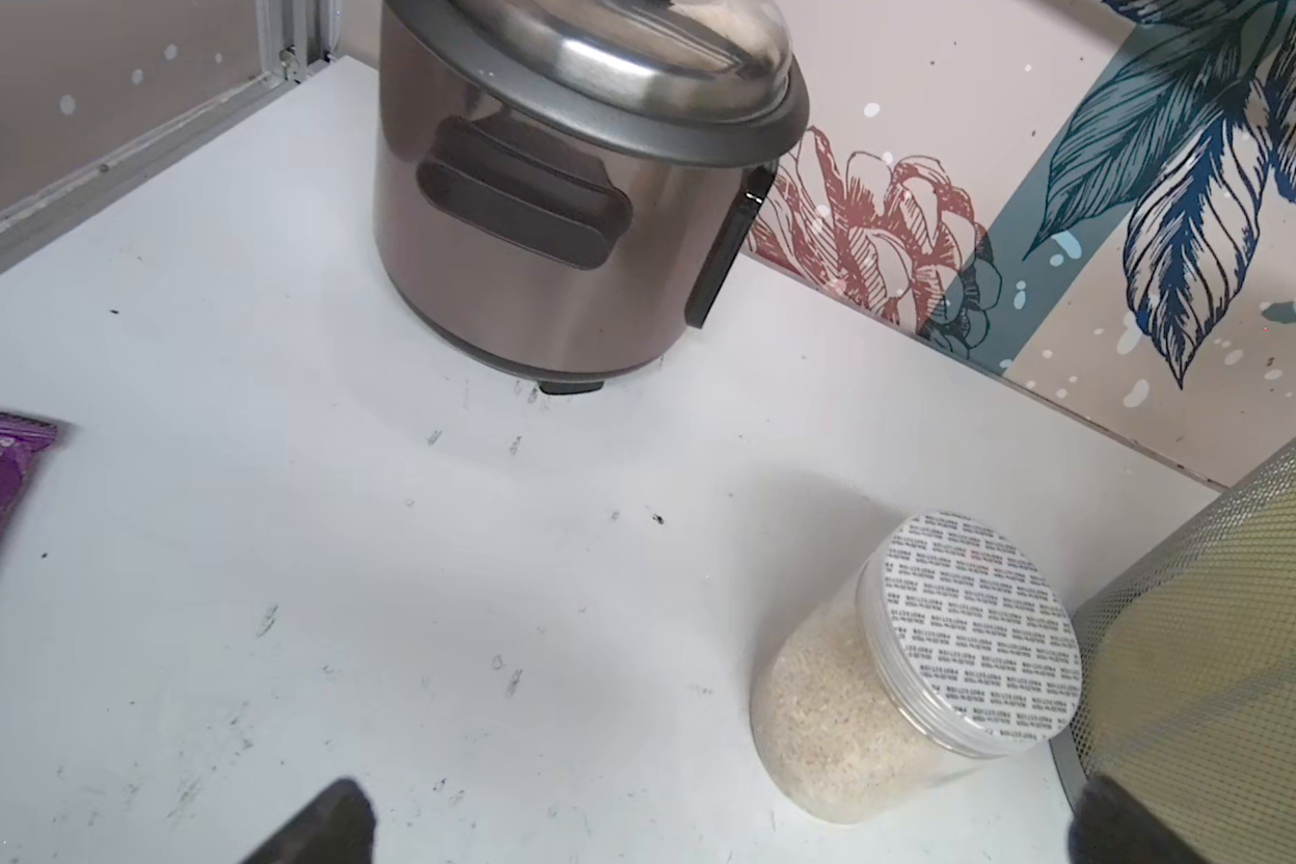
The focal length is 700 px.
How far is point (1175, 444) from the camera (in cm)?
65.4
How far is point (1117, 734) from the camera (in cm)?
34.9
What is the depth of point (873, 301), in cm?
62.0
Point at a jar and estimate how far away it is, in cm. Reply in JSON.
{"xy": [923, 679], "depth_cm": 23.1}
